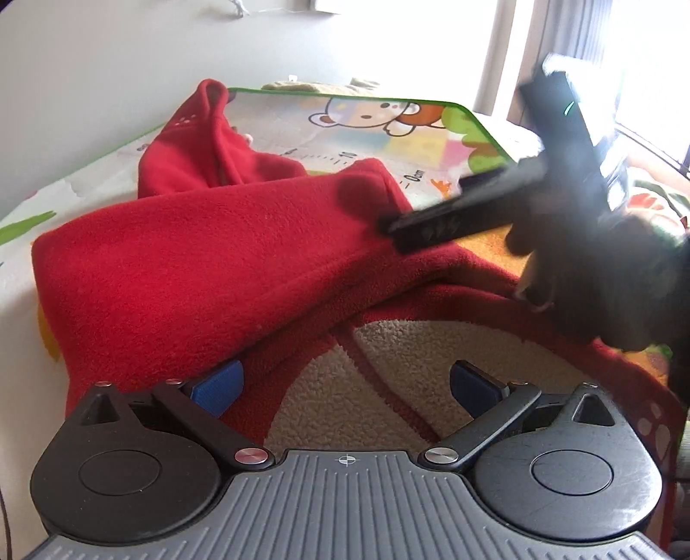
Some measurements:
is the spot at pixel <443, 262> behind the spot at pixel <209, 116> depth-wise no
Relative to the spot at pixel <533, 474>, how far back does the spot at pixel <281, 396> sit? 9.1 cm
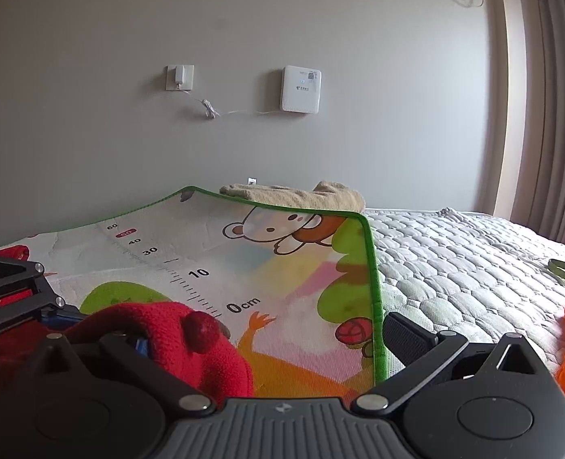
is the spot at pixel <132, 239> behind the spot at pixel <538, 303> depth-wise yes
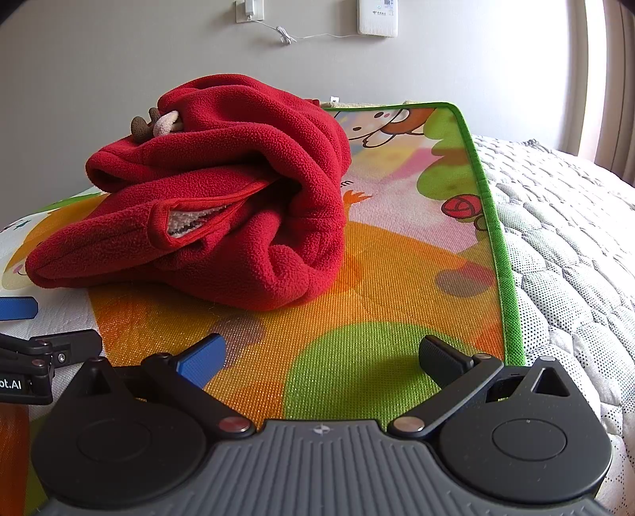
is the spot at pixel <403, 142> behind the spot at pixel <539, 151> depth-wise no
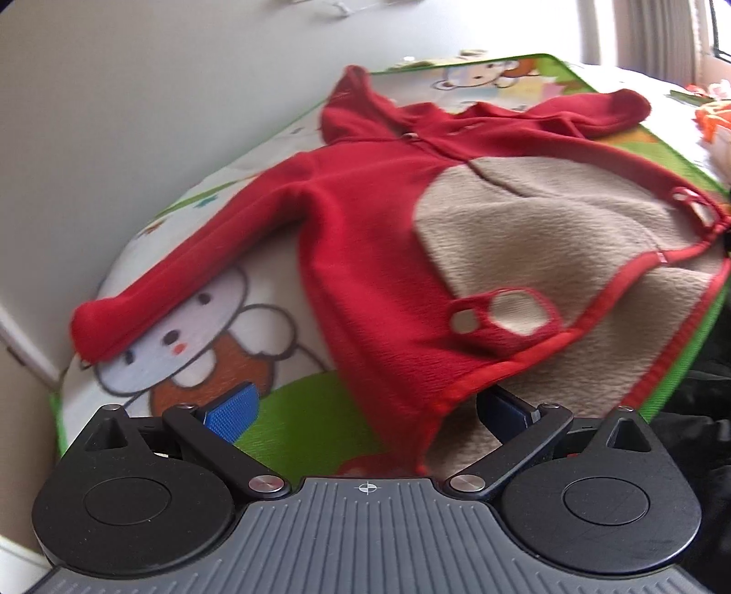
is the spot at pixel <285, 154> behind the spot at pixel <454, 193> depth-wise yes
